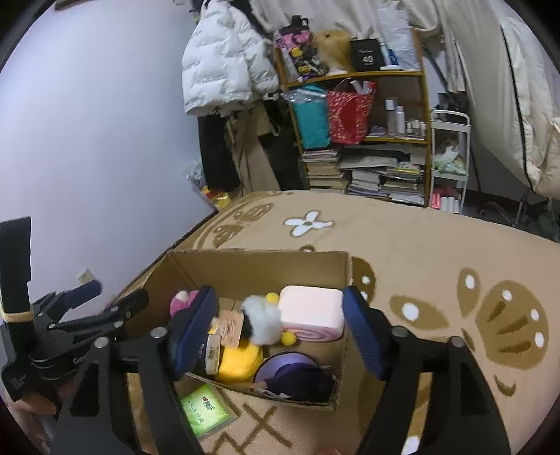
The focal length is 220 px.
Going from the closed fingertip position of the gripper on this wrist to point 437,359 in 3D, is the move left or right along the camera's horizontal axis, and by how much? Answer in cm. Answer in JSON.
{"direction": "right", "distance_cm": 5.9}

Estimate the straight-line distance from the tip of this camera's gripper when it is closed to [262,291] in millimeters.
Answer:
161

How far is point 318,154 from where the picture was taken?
3.461ft

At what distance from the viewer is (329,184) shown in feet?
3.734

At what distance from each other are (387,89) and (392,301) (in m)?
1.100

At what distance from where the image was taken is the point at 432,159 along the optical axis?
2.516 ft

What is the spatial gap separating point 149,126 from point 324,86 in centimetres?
95.7

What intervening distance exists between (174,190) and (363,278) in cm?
118.8

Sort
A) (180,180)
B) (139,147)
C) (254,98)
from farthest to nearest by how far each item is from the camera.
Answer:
(180,180)
(139,147)
(254,98)

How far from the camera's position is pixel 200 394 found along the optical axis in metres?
0.186

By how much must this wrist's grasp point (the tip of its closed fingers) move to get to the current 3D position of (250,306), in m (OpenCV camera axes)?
(-0.032, 0.044, 0.094)

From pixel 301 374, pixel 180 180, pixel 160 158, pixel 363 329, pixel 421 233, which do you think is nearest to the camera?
pixel 363 329

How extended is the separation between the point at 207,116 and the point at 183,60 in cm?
34.3

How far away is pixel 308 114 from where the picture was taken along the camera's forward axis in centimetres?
90.8

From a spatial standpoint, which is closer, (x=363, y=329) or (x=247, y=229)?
(x=363, y=329)

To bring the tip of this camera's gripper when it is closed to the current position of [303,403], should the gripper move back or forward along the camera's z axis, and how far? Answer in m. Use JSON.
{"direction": "back", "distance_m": 0.021}

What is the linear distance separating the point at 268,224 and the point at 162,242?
97.1 centimetres

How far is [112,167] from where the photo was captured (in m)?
0.847

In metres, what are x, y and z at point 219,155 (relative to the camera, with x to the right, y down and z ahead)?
(-0.316, -0.411, 1.073)

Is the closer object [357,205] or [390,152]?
[357,205]

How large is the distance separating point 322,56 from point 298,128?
1.390ft

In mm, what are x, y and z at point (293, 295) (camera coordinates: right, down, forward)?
(16, 73, 241)

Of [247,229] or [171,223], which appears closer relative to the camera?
[247,229]

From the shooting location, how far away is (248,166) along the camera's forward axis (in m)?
1.175

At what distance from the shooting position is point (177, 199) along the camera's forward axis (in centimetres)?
120.1

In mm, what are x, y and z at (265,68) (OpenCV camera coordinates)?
(-60, -757, 786)

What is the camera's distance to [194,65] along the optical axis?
2.206 ft
